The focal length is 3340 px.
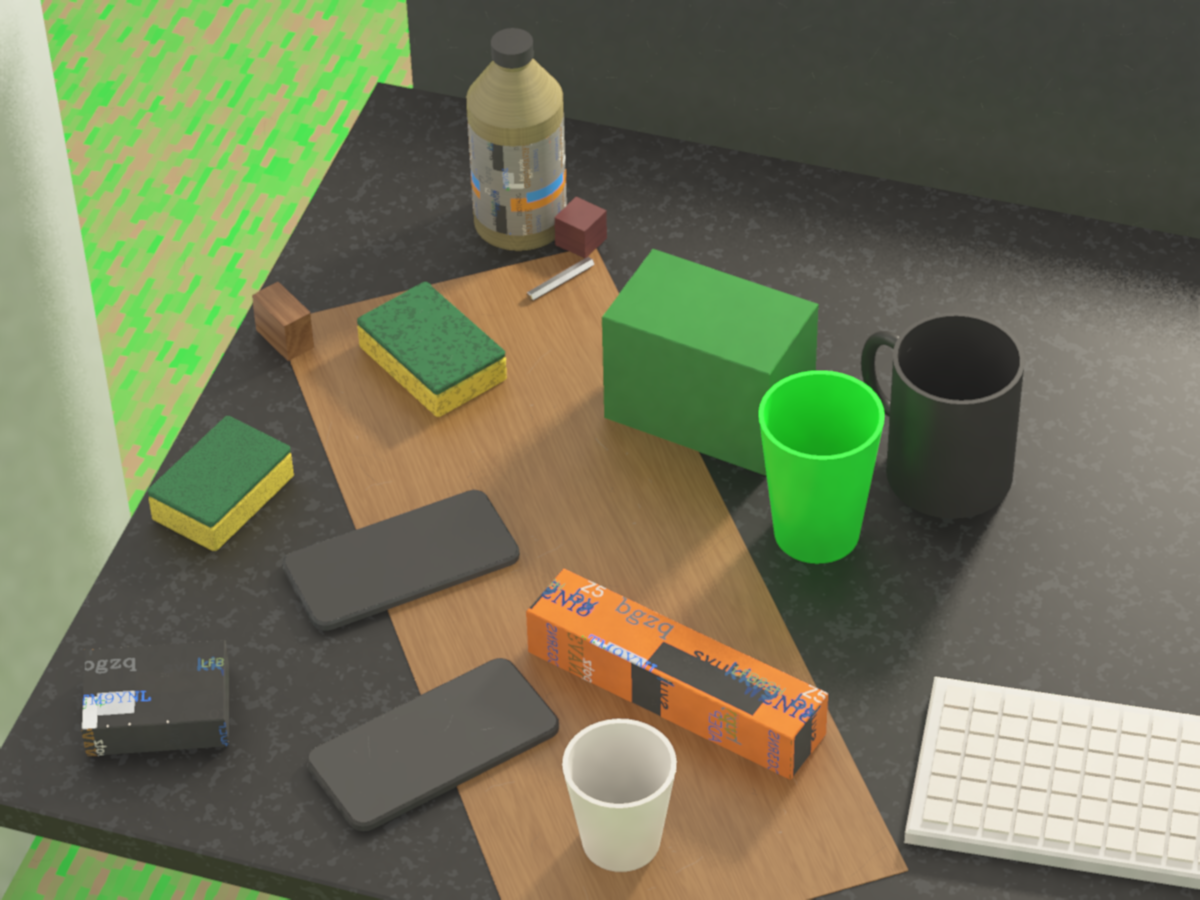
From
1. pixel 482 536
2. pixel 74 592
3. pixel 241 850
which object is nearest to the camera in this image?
pixel 241 850

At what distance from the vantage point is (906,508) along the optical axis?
7.527 ft

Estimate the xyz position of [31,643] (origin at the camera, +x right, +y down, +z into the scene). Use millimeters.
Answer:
(-504, 172, 2960)

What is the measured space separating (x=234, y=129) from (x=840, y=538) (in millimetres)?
1677

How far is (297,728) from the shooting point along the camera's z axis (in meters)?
2.168

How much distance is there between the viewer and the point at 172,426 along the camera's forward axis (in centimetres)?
343.4

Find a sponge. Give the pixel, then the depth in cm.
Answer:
(220,482), 228.2 cm

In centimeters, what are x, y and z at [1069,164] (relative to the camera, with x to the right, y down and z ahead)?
(36.5, -22.2, 259.6)

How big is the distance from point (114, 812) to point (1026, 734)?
22.97 inches

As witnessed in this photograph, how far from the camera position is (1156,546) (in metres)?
2.265

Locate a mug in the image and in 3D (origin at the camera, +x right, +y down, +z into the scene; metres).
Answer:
(945, 435), at (0.231, -0.010, 2.230)

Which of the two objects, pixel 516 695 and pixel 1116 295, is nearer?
pixel 516 695

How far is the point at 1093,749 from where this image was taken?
2.121 meters

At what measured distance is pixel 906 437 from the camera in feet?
7.395

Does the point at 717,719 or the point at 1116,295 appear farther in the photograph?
the point at 1116,295

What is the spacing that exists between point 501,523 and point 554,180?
0.306m

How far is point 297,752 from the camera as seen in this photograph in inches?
84.79

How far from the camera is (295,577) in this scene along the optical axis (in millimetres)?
2248

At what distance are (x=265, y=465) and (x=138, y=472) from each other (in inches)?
44.17
